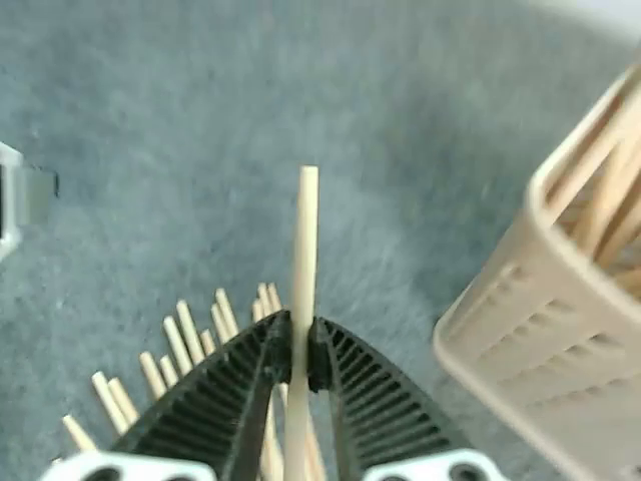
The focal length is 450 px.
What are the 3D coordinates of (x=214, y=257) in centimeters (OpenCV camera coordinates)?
(-7.6, 1.0, 29.1)

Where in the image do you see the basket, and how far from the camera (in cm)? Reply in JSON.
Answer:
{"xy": [561, 332], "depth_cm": 15.0}

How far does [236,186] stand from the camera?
12.34 inches

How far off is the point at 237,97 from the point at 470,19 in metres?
0.20

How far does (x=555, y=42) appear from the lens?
1.205ft

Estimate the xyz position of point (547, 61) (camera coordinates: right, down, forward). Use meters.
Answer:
(0.170, -0.142, 0.359)

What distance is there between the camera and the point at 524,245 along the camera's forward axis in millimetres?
134

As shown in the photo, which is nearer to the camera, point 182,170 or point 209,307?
point 209,307

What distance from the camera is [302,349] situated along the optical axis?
12.7 centimetres

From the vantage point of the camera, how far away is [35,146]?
1.083 feet

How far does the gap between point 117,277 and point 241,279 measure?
0.08 metres

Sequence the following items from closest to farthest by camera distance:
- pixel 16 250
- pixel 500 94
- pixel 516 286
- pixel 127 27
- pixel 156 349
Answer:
pixel 516 286
pixel 156 349
pixel 16 250
pixel 500 94
pixel 127 27

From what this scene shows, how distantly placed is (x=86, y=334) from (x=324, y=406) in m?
0.15

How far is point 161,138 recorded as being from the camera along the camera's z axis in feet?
1.09

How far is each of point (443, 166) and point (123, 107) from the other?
9.57 inches

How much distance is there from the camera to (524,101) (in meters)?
0.34

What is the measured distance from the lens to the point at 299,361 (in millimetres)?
127

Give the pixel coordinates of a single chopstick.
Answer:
(302,252)
